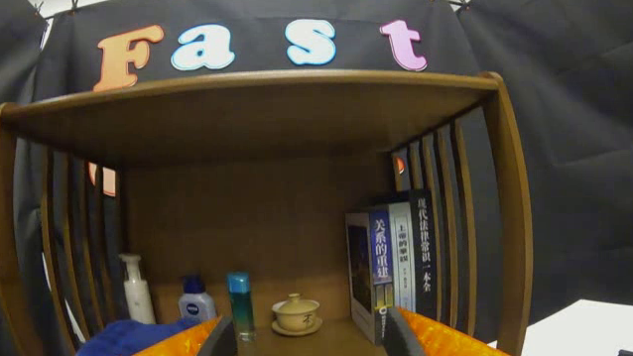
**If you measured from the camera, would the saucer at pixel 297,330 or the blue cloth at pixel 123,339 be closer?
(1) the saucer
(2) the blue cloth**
2

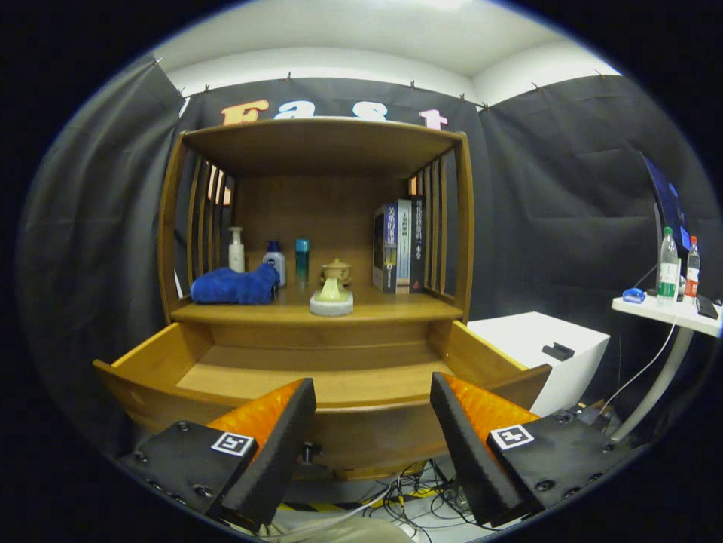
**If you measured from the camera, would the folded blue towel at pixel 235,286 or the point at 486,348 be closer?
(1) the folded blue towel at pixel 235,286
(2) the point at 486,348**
2

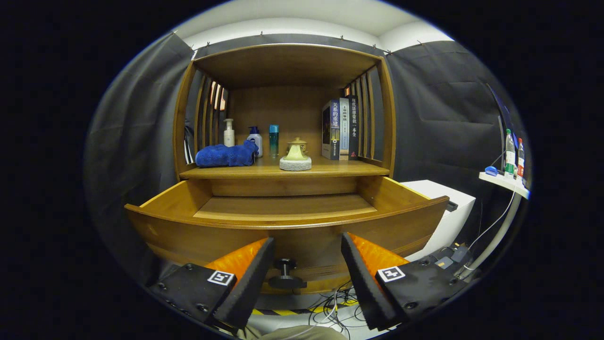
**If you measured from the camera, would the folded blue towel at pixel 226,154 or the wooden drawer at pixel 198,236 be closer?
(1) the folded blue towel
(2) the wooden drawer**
2

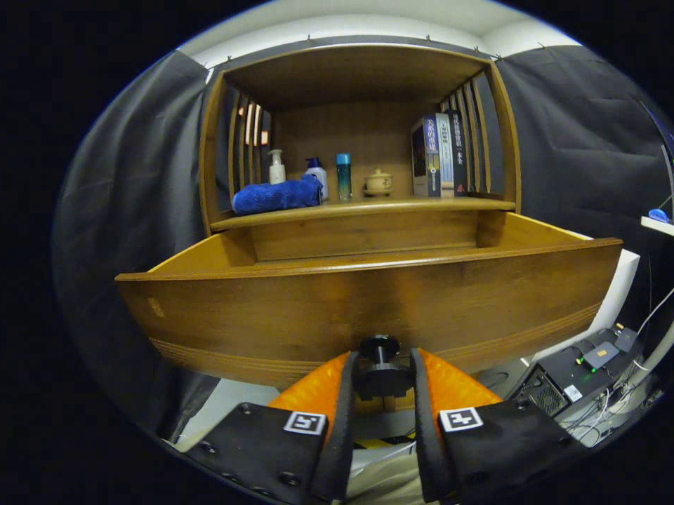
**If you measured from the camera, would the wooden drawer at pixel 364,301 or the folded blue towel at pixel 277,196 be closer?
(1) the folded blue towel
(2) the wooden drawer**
2

